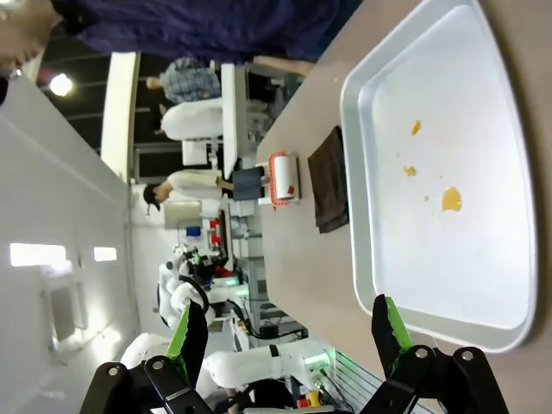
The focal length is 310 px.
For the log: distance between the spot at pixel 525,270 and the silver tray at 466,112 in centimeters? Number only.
16.4
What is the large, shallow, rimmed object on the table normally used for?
It is a tray, normally used for holding or carrying food and other items.
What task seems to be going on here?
It looks like the gripper is being set up to wipe orange spills off a white tray with a dark cloth.
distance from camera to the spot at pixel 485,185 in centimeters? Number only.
25.4
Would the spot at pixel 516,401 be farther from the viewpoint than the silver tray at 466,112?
no
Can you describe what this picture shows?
A sideways view from a gripper with black and green fingers shows a table in a busy lab, with people and white robot arms in the background.
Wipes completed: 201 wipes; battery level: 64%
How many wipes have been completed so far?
201 wipes have been completed.
